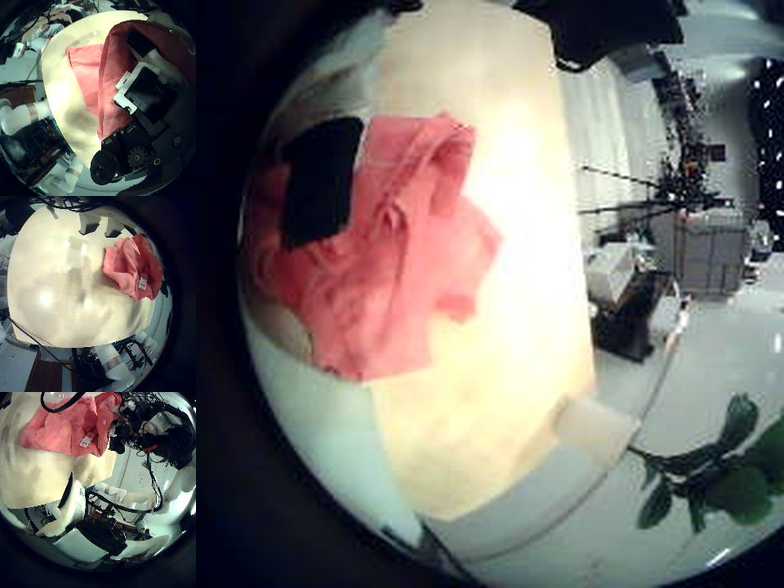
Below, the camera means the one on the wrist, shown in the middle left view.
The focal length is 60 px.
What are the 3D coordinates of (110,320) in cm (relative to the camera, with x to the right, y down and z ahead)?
(5.3, 9.3, 23.2)

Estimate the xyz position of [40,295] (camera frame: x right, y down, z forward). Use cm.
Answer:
(-13.7, -0.3, 10.5)

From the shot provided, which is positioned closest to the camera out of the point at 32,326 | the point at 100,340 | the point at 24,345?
the point at 32,326

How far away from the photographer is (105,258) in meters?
0.189

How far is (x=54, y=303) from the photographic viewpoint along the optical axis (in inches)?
4.95

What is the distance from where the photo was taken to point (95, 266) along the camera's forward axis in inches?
7.05

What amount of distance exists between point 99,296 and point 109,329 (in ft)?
0.480

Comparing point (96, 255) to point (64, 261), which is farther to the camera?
point (96, 255)

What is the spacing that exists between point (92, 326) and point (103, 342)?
0.417ft

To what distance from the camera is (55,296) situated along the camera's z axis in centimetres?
12.6

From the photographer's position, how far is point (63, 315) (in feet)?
0.461

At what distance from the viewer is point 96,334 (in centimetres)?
21.1

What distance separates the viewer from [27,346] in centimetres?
37.8

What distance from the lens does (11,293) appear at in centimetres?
4.9

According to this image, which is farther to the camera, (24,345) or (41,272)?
(24,345)

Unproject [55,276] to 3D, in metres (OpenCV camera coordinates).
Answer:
(-0.097, -0.048, 0.123)

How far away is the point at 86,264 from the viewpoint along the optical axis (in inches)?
6.44

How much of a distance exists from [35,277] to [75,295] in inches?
4.59

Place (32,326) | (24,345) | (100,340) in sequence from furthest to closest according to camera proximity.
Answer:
1. (24,345)
2. (100,340)
3. (32,326)

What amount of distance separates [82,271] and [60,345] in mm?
256

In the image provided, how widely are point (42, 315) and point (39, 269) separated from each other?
131mm

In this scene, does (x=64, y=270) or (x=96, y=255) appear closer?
(x=64, y=270)

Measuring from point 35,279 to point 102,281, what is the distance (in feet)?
0.606
